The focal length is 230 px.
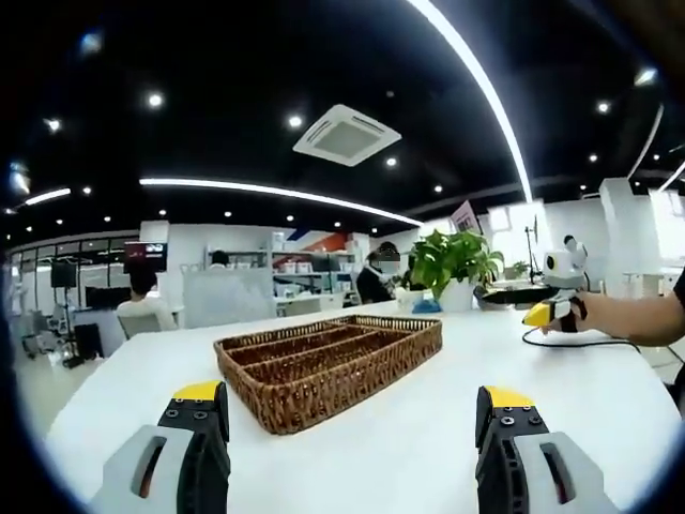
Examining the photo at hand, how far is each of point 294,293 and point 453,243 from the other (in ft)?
10.311

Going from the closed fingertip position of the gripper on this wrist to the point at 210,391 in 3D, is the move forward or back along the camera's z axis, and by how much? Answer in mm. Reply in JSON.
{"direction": "back", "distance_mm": 43}

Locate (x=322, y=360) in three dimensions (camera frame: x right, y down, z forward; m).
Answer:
(-0.046, 0.117, 0.304)

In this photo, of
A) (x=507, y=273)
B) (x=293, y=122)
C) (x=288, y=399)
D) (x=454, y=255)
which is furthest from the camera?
(x=507, y=273)

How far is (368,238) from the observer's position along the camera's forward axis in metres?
5.738

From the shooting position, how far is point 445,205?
424.7cm

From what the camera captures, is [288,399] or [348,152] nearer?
[288,399]

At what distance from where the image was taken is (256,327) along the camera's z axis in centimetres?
80.0

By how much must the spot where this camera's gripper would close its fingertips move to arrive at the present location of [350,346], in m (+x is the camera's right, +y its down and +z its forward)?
(-0.004, 0.057, 0.219)

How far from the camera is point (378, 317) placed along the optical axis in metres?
0.513

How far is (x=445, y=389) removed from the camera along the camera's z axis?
235 mm

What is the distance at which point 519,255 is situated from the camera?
11.657 feet

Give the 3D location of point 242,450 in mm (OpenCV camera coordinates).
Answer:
(-95, 146, 132)

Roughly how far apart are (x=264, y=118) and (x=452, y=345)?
105.95 inches

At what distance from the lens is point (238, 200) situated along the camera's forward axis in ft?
12.268

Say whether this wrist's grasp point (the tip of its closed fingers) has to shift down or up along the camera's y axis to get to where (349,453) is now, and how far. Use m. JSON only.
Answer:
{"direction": "down", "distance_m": 0.090}

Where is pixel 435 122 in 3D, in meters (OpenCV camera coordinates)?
(0.937, -1.811, 2.058)

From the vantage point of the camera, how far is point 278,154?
262.1 centimetres

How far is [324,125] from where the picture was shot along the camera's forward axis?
1.902 m

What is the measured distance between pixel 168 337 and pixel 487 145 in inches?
143.62

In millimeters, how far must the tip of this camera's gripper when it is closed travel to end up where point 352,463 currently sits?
89

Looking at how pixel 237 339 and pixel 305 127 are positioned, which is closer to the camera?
pixel 237 339

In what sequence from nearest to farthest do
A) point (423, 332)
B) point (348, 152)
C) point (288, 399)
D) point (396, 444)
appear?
1. point (396, 444)
2. point (288, 399)
3. point (423, 332)
4. point (348, 152)

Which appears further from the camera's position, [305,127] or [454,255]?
[305,127]

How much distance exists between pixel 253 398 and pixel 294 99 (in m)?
2.501

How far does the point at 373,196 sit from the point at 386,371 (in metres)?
4.243

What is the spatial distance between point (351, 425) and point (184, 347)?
521 mm
